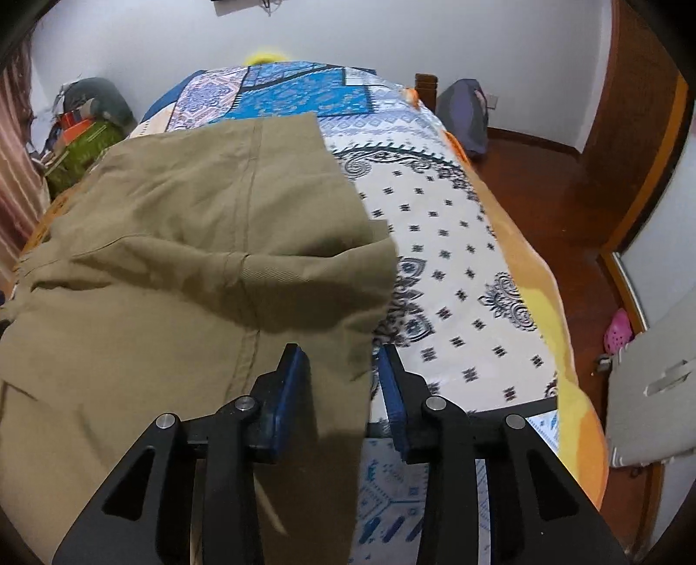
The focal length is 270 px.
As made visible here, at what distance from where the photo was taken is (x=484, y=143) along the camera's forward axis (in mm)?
1050

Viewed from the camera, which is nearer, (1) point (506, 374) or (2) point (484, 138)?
(1) point (506, 374)

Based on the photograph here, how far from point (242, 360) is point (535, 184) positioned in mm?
1496

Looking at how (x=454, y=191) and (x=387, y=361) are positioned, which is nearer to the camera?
(x=387, y=361)

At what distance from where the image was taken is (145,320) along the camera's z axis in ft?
0.371

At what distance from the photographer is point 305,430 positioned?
0.306 feet

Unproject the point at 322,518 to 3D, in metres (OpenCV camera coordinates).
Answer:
(-0.007, 0.090, 0.077)

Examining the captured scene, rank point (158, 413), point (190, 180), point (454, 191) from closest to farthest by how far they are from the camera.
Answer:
point (158, 413)
point (190, 180)
point (454, 191)

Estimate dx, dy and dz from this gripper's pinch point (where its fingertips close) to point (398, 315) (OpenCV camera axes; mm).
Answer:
(28, -23, 1)

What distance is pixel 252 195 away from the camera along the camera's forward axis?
0.130m

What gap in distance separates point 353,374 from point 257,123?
0.261m

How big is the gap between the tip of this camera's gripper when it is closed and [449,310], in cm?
6.0

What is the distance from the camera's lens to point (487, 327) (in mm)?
125

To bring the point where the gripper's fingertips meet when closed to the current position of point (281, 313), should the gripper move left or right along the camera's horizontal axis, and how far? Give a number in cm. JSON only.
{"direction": "left", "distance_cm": 2.5}

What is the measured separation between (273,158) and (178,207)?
0.283 feet

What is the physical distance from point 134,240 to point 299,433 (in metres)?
0.118

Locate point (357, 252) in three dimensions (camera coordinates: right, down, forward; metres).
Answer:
(0.007, -0.014, 0.105)

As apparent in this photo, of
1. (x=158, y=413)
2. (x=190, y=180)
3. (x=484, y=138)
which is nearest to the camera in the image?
(x=158, y=413)

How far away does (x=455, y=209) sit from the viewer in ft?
0.582

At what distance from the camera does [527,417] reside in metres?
0.095

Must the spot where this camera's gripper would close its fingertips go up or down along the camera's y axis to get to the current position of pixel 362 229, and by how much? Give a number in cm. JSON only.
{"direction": "up", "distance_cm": 6.2}

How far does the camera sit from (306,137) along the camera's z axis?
216 millimetres

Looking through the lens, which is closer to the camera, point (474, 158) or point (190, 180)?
point (190, 180)

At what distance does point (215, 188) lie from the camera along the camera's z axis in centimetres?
13.4

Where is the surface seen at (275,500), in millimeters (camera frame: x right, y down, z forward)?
(-25, 81, 77)

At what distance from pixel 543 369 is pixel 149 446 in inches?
6.84

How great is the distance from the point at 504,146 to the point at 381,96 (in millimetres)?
1435
